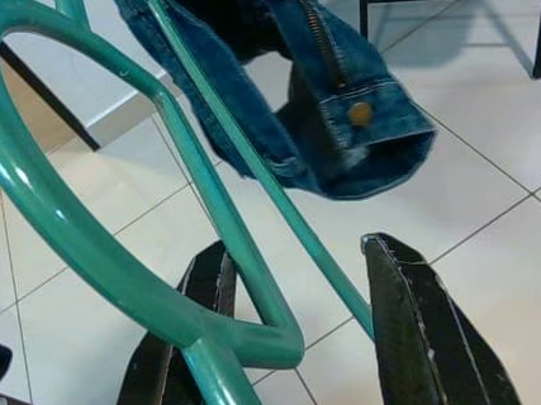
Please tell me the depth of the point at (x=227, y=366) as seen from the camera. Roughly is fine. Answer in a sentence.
The estimated depth of the point at (x=227, y=366) from the camera is 0.07 metres.
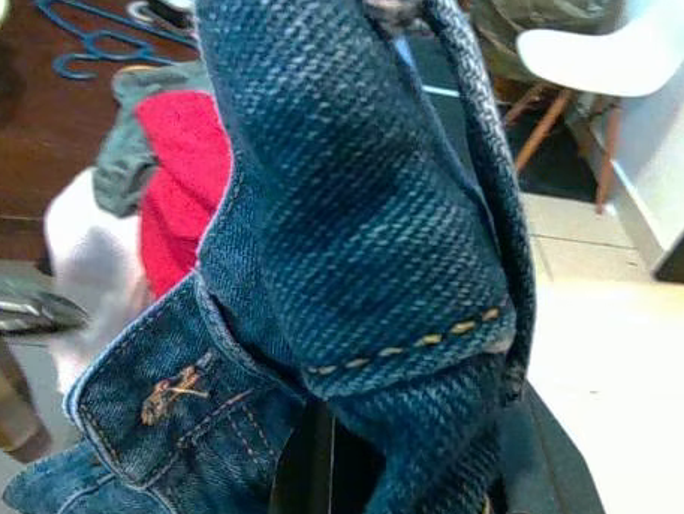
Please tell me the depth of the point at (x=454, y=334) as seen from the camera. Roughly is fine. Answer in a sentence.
The estimated depth of the point at (x=454, y=334) from the camera is 0.06 metres.
